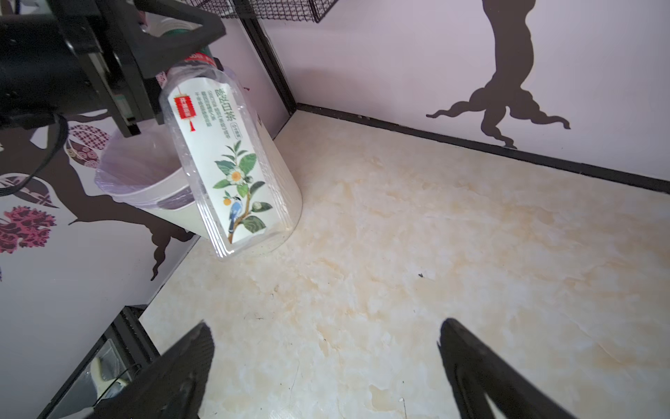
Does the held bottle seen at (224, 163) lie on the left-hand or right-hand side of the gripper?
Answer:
Left
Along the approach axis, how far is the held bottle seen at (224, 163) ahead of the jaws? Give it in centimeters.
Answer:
Roughly 10.6 centimetres
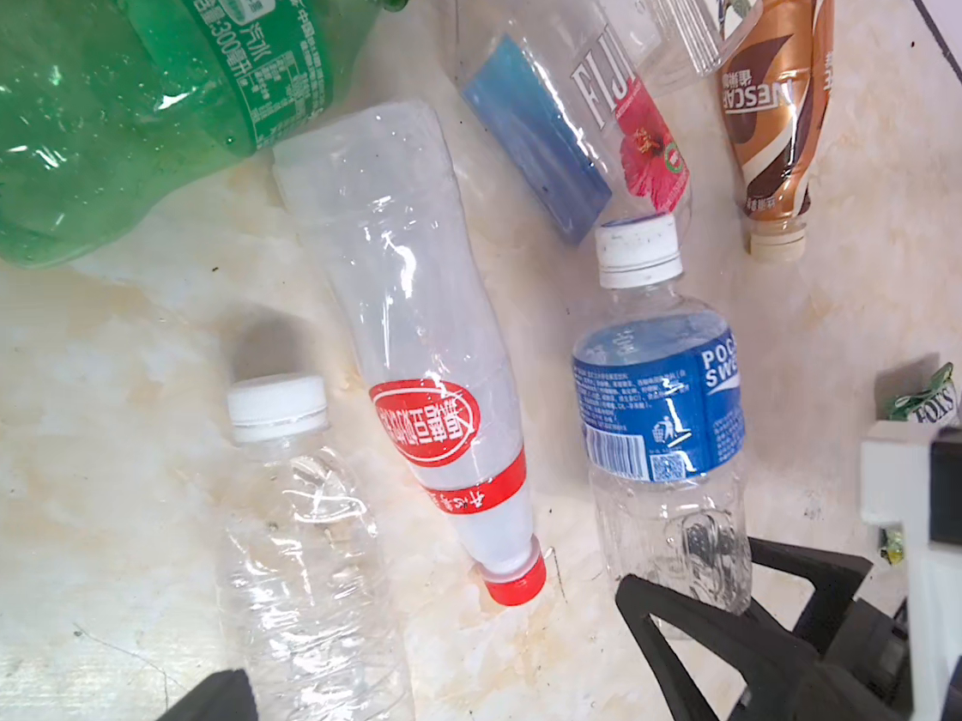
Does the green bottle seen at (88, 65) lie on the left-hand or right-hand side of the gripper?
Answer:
Left
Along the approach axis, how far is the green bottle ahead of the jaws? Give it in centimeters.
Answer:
Roughly 9.5 centimetres
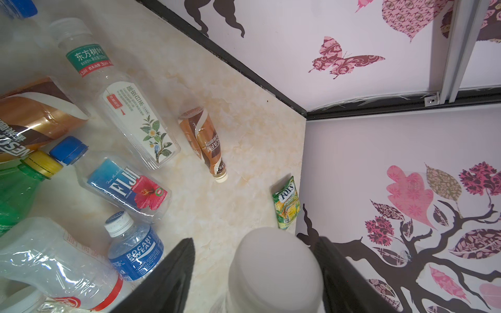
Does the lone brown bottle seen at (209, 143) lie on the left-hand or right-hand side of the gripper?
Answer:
Left
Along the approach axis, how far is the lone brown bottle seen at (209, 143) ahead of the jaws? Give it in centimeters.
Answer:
Roughly 25.3 centimetres
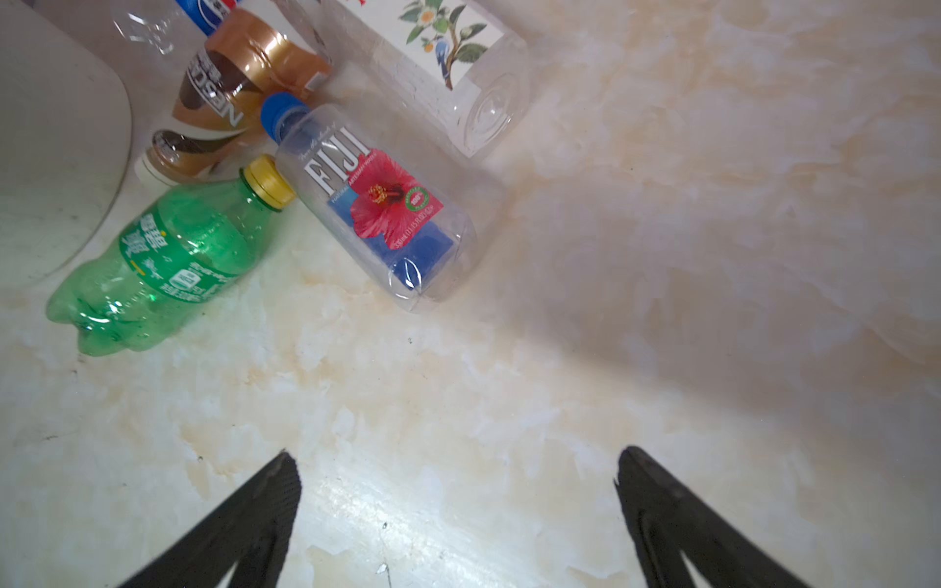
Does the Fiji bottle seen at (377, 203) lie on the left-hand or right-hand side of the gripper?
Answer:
Left
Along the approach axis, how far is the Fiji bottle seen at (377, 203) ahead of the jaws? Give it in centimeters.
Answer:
Roughly 11.1 centimetres
